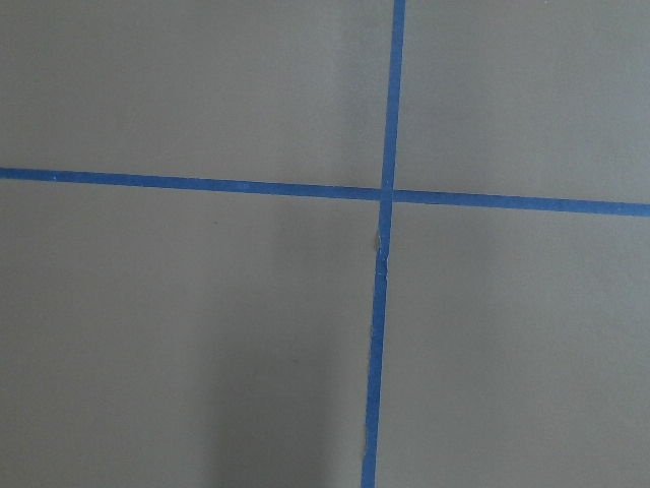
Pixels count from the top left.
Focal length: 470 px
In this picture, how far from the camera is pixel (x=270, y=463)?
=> Looks like 35.8 centimetres.
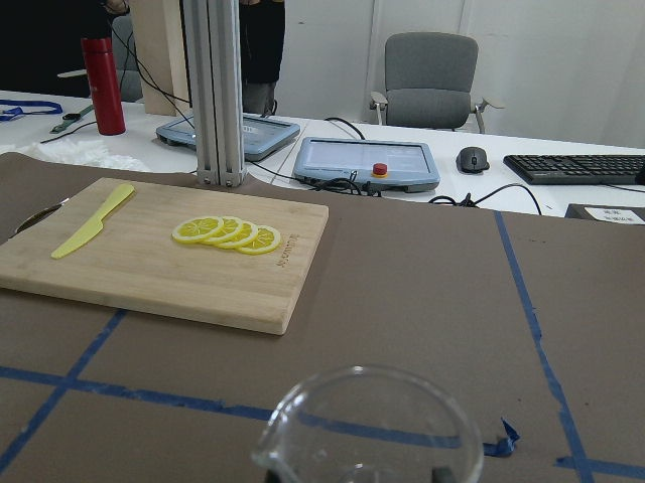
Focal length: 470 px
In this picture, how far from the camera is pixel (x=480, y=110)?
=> Looks like 219.6 centimetres.
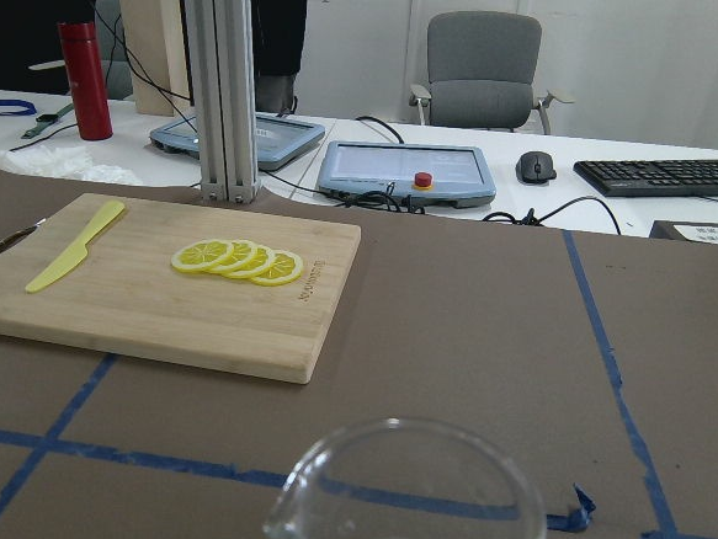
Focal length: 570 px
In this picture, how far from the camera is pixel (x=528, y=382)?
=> Looks like 44.9 centimetres.
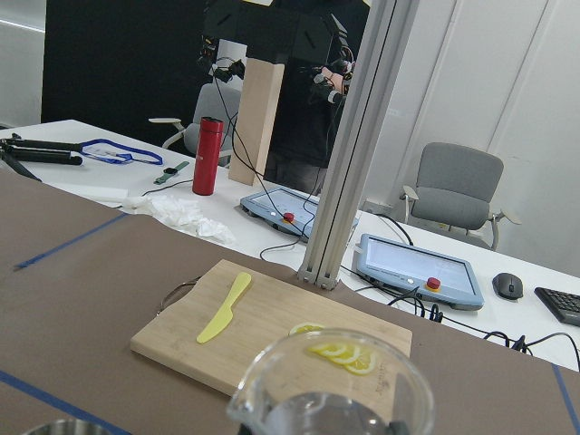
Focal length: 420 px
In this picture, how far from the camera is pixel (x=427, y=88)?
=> Looks like 232.6 centimetres.
